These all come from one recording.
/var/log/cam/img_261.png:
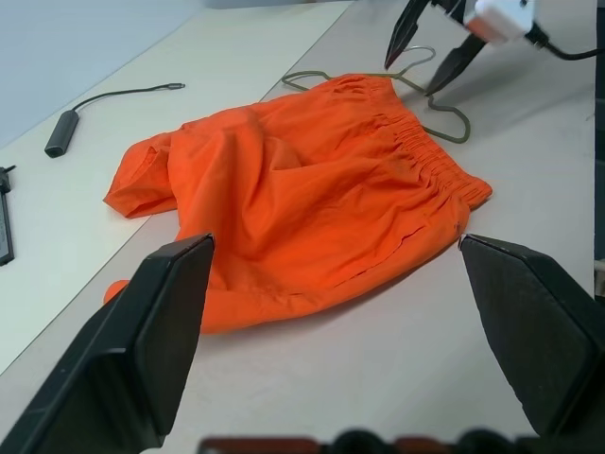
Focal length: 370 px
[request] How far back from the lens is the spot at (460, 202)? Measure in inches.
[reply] 11.3
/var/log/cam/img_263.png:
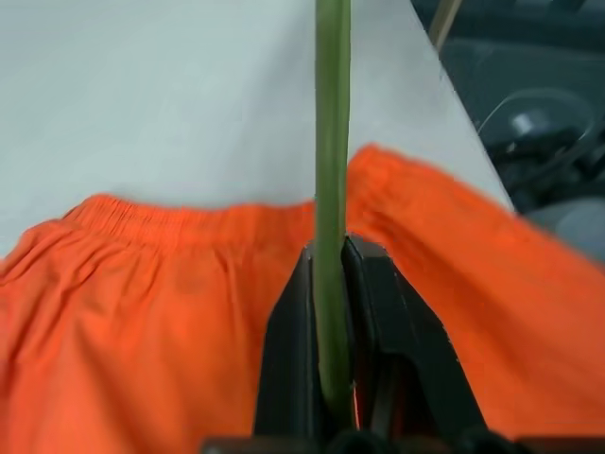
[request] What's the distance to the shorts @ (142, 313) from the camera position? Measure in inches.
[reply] 8.4
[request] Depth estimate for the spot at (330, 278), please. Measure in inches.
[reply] 2.9
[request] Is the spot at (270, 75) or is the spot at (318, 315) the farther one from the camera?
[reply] spot at (270, 75)
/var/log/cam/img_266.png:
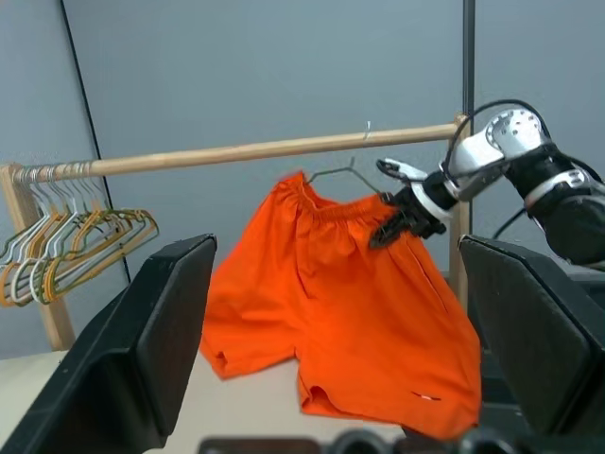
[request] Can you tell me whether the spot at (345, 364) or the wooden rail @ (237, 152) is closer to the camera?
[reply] spot at (345, 364)
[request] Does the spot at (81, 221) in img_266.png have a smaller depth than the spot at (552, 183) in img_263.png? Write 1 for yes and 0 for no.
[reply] 1
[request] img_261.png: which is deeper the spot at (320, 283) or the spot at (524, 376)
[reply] spot at (320, 283)
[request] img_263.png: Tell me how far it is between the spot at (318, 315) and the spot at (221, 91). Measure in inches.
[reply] 10.9
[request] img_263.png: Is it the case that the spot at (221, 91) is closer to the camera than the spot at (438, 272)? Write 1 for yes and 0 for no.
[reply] 0
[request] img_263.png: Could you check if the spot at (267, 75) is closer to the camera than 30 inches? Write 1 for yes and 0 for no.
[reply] 1
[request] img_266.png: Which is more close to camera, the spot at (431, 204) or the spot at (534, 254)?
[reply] spot at (534, 254)
